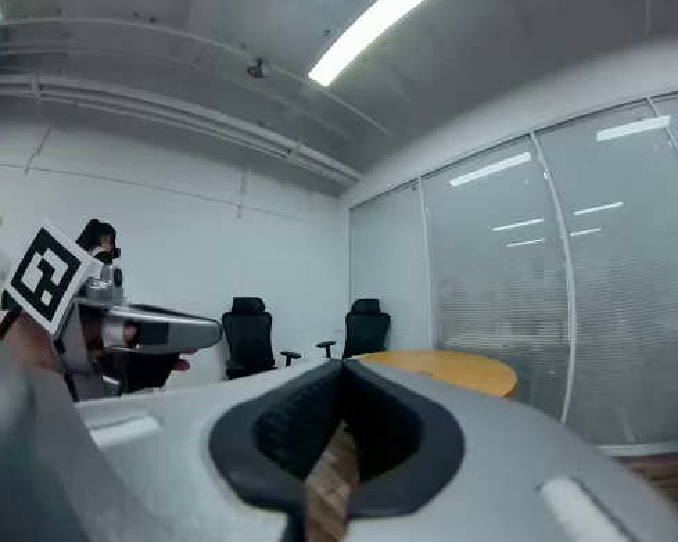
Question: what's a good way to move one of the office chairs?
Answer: hold it by the backrest and push it slowly so it doesn't bump into anything.

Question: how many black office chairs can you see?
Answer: two

Question: Give the depth of the table near column 456, row 372 relative to the camera. Round it.
Answer: 1.1 m, roughly.

Question: I'd like the distance from the camera to pixel column 222, row 301. Round it.
Answer: Depth: 2.0 m.

Question: Range to pixel column 423, row 155? Round it.
Answer: It's about 1.9 m away.

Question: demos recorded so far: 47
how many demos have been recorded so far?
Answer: 47 demos have been recorded so far.

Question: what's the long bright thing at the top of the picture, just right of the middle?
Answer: a ceiling light

